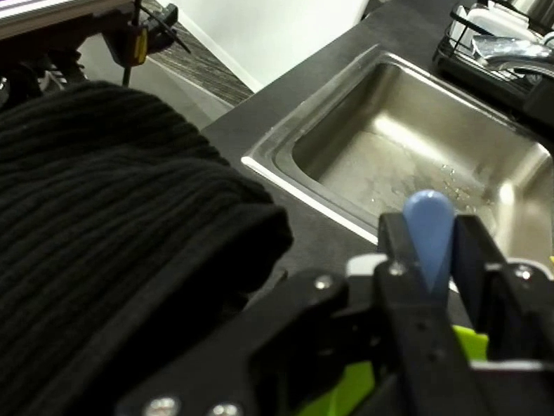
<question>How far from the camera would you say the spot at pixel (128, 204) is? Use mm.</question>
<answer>About 173 mm</answer>
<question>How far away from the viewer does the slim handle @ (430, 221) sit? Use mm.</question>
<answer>About 155 mm</answer>
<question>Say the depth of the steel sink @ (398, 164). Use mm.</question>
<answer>About 931 mm</answer>
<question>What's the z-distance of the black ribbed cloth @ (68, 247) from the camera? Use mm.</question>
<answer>About 158 mm</answer>
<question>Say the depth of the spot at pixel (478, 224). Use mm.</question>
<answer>About 152 mm</answer>
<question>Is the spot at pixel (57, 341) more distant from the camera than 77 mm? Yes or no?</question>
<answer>Yes</answer>
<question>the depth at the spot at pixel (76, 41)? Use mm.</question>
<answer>About 645 mm</answer>
